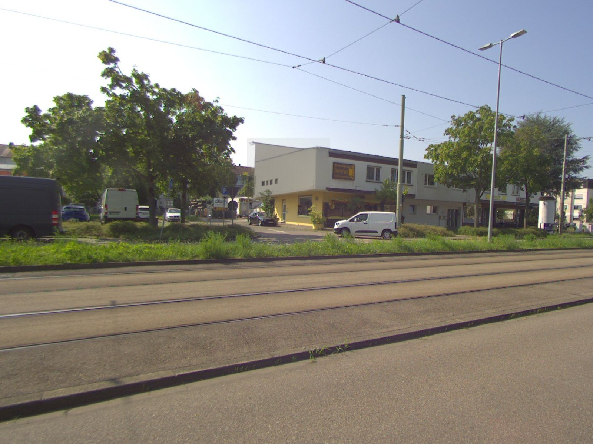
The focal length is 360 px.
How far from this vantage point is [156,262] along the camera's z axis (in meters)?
9.44

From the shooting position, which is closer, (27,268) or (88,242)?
(27,268)

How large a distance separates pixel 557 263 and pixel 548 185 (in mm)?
58160

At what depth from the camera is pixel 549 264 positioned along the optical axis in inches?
475

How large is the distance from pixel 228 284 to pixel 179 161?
1453 centimetres

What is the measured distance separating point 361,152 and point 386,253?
22.7m

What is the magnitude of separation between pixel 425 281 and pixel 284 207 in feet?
113

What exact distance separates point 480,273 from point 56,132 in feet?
71.2

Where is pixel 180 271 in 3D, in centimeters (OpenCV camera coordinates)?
(-260, 107, 837)

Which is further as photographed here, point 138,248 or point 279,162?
point 279,162

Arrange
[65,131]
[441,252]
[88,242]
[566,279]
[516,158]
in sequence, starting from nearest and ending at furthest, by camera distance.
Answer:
1. [566,279]
2. [88,242]
3. [441,252]
4. [65,131]
5. [516,158]

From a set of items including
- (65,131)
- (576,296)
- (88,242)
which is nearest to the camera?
(576,296)

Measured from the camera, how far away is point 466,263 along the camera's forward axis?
37.1 feet

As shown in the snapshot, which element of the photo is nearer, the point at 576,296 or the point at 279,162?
the point at 576,296

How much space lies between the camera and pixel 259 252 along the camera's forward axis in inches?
441

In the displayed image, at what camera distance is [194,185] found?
28.6 meters

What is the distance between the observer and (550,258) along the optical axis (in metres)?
13.6

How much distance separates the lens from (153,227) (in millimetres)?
19312

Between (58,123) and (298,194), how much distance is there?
2482 cm

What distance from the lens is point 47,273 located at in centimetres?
763

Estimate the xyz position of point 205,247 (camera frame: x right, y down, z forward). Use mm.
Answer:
(-2599, 713, 10660)

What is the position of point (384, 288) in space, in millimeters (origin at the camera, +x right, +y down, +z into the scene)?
(1782, 1288, 7298)

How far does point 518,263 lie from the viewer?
11.9 meters
